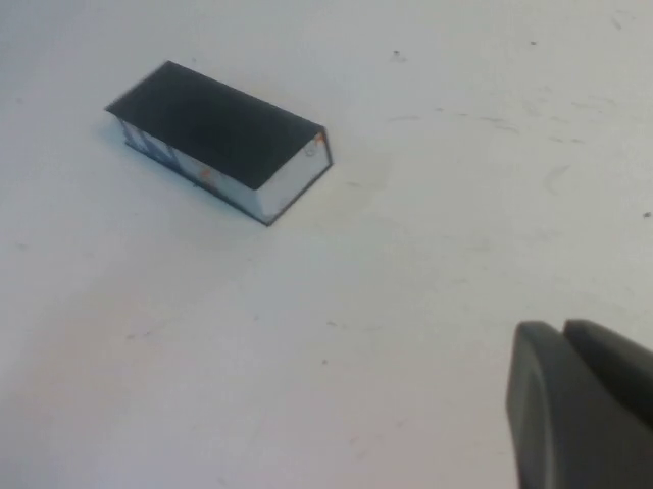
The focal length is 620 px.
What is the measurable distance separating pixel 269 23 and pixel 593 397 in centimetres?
55.8

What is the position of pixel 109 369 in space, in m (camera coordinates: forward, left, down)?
(0.378, 0.130, 0.068)

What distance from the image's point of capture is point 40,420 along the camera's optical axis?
0.366 metres

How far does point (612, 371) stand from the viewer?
96 mm

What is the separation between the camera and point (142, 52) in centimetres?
60.4

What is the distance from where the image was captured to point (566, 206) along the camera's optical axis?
1.243 feet

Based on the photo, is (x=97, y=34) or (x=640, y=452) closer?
(x=640, y=452)

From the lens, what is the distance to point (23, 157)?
53.8 cm

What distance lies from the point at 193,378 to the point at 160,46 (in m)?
0.377

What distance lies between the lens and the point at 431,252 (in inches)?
15.15

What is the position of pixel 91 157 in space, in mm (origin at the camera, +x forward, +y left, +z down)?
(516, 193, -83)

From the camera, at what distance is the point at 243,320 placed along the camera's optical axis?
382mm

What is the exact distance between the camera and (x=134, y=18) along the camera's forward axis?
2.130 feet

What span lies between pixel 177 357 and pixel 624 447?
32.7cm

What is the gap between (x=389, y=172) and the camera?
43.0 centimetres

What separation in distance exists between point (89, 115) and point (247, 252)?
0.801 ft

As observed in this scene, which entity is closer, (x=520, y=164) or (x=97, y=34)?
(x=520, y=164)

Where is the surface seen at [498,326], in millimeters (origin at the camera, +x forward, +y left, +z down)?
(343, -96, 38)

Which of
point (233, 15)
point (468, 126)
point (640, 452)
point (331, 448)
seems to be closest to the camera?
point (640, 452)

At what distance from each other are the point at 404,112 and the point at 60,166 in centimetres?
28.6

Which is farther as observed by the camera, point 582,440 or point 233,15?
point 233,15

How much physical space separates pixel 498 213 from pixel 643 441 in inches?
12.73

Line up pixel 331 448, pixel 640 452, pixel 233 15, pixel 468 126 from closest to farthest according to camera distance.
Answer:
pixel 640 452 < pixel 331 448 < pixel 468 126 < pixel 233 15
